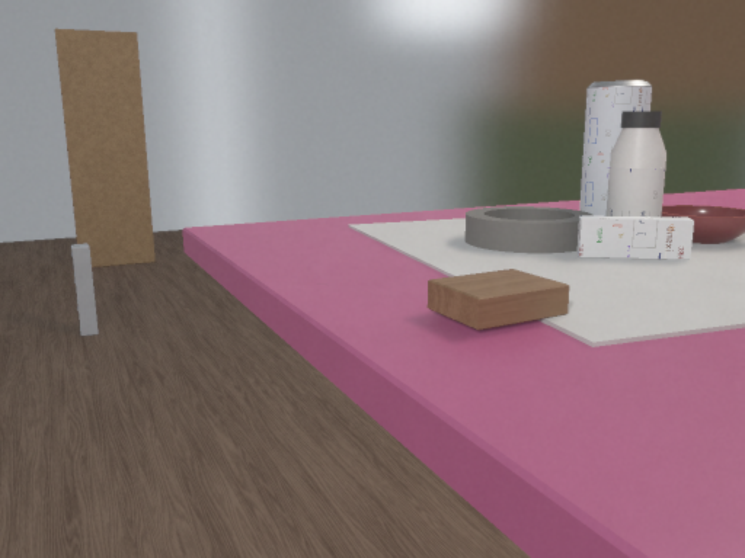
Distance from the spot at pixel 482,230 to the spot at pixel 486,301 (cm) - 23 cm
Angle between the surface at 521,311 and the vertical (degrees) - 0 deg
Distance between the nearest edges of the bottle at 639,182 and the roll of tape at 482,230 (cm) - 1 cm
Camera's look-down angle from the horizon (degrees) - 13 deg
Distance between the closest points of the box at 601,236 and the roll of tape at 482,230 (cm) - 1 cm
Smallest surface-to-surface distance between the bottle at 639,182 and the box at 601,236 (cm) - 3 cm
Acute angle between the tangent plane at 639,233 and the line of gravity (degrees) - 0 deg
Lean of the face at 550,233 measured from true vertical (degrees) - 0 deg
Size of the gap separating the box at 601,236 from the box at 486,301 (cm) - 14 cm
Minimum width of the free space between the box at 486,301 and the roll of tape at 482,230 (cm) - 14 cm
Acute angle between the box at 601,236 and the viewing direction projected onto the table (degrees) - 81 deg
